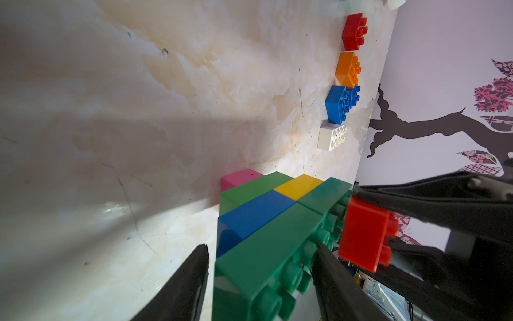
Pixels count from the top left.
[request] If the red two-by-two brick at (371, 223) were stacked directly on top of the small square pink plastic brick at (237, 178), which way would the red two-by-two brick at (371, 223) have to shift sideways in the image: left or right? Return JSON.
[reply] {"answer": "left"}
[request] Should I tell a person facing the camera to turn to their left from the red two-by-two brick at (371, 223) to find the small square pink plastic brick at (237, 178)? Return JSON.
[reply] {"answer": "no"}
